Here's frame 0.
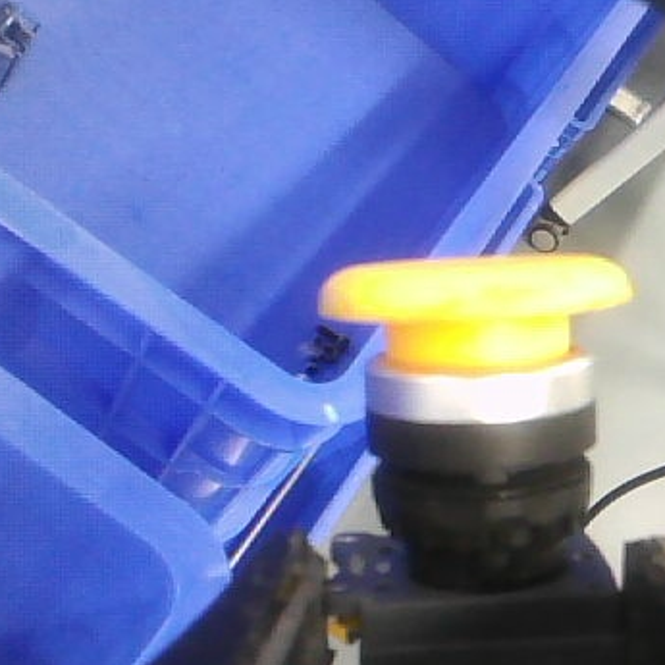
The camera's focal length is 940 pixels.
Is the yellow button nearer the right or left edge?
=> right
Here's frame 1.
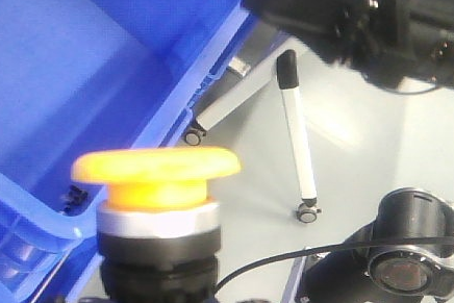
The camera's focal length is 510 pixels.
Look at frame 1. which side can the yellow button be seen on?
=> left
